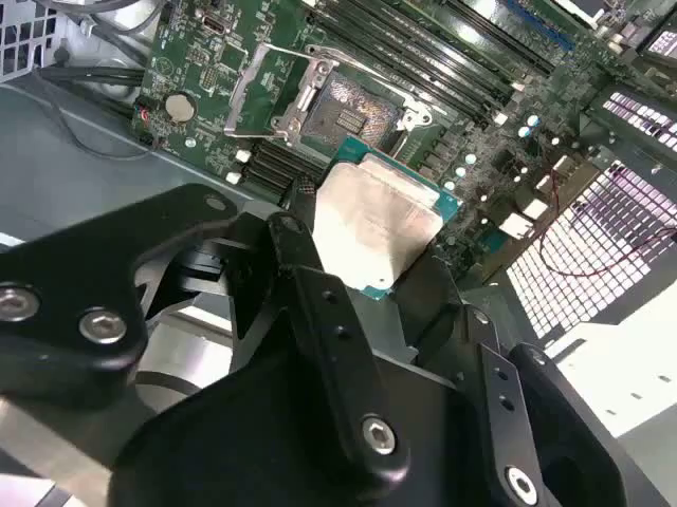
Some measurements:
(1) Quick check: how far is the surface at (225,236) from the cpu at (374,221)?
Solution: The real-world distance between the surface at (225,236) and the cpu at (374,221) is approximately 0.057 m.
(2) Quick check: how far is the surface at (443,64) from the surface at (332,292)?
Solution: The real-world distance between the surface at (443,64) and the surface at (332,292) is approximately 0.248 m.
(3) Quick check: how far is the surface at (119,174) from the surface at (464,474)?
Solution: The real-world distance between the surface at (119,174) and the surface at (464,474) is approximately 0.285 m.
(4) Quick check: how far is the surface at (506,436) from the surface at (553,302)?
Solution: The real-world distance between the surface at (506,436) and the surface at (553,302) is approximately 0.237 m.
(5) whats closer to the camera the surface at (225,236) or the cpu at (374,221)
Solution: Of the two, the surface at (225,236) and the cpu at (374,221), the one nearest the camera is the surface at (225,236).
